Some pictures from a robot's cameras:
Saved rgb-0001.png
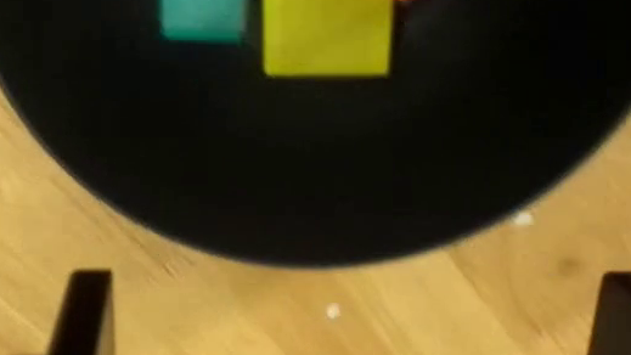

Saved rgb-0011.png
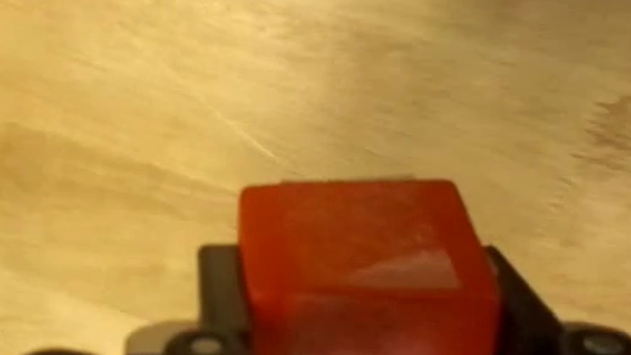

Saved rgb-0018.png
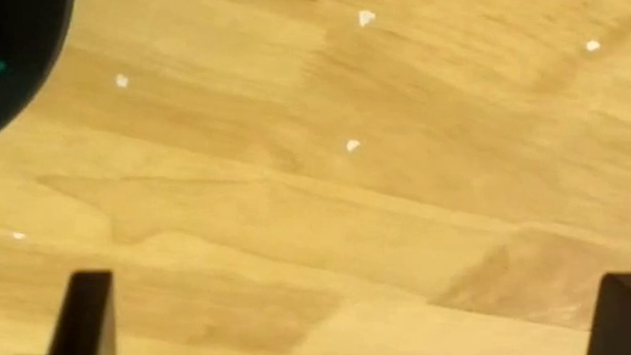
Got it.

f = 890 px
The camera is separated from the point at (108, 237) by 41 centimetres.
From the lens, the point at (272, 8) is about 32 centimetres away.
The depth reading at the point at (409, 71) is 36 centimetres.
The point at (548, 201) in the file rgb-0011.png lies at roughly 32 centimetres from the camera.
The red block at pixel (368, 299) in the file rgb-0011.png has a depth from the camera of 14 centimetres.
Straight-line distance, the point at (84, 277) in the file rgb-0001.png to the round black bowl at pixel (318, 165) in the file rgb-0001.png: 14 centimetres.
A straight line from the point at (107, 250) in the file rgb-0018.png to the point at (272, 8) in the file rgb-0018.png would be 16 centimetres long.
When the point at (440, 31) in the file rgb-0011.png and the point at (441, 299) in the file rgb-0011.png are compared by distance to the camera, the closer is the point at (441, 299) in the file rgb-0011.png.
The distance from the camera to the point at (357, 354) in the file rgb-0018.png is 55 centimetres.
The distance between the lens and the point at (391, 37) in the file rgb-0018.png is 34 centimetres.
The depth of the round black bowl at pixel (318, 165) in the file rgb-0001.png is 28 centimetres.
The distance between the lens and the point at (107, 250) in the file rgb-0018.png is 41 centimetres.
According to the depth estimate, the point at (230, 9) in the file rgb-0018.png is 31 centimetres from the camera.
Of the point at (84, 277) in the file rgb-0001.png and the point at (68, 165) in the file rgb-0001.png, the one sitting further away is the point at (68, 165) in the file rgb-0001.png.
